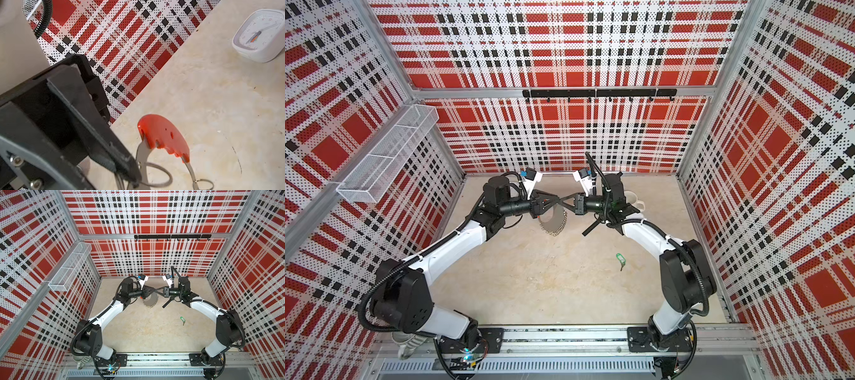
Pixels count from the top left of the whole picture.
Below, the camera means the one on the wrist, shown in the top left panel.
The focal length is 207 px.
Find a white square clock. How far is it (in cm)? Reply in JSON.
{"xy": [263, 33], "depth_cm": 40.0}
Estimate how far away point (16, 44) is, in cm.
12.7
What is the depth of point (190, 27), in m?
0.731
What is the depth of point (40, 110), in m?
0.139
